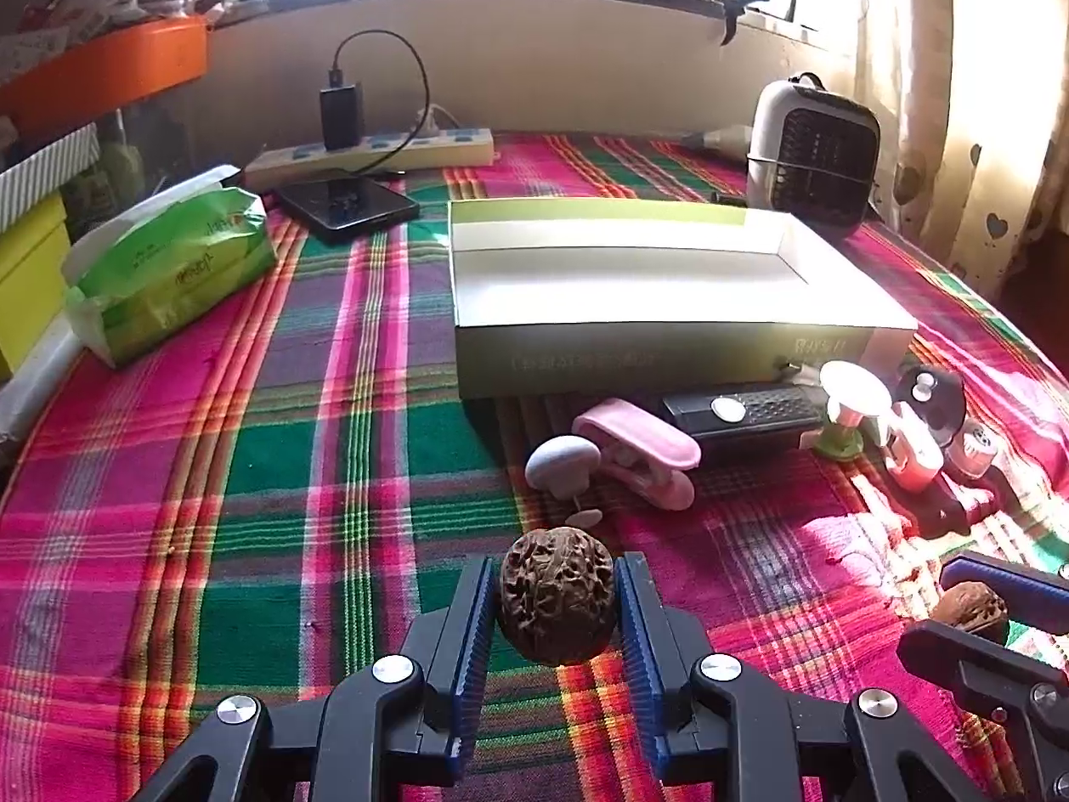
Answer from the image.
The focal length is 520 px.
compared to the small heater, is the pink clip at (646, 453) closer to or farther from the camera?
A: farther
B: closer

B

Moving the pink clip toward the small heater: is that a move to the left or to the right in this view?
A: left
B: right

B

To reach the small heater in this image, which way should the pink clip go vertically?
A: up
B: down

A

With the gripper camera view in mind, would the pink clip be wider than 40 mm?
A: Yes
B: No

B

